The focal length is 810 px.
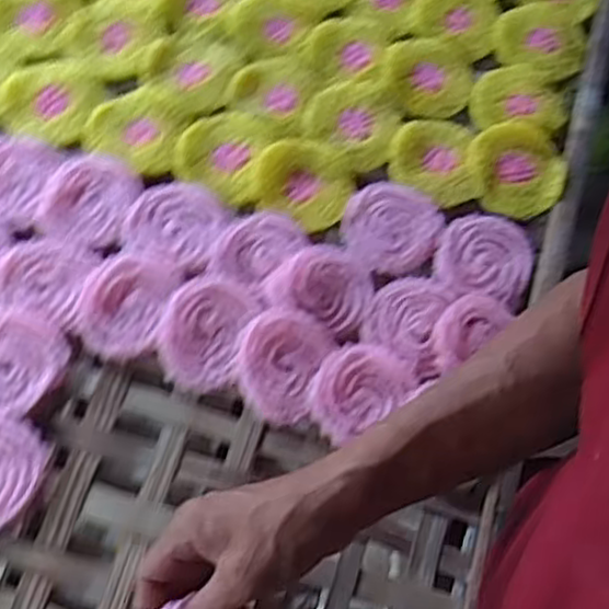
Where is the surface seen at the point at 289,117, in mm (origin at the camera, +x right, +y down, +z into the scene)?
(-11, -143, 631)

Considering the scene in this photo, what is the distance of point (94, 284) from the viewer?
56.8 cm

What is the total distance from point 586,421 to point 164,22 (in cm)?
48.6

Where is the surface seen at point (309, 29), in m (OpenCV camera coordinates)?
(0.005, -0.224, 0.670)

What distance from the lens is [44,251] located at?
583 millimetres

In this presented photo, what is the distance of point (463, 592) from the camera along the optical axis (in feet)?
1.692

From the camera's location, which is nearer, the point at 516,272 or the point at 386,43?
the point at 516,272

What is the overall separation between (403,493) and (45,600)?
0.769 feet

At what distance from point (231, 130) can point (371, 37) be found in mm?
146

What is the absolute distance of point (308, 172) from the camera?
2.020 feet

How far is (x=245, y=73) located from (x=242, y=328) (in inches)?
8.61

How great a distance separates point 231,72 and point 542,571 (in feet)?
1.472

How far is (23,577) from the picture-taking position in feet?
1.657

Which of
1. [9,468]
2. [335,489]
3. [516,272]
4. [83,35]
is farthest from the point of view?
[83,35]

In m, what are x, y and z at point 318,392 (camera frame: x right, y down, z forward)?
(0.009, 0.060, 0.547)

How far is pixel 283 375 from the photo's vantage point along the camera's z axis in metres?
0.552

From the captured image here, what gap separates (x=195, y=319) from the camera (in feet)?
1.838

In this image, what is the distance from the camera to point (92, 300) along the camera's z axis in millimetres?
566

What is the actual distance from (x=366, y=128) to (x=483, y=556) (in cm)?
33.2

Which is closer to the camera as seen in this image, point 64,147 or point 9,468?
point 9,468

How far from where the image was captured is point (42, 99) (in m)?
0.640

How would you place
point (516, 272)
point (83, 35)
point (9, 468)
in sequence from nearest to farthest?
point (9, 468), point (516, 272), point (83, 35)

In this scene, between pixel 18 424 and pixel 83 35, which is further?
pixel 83 35
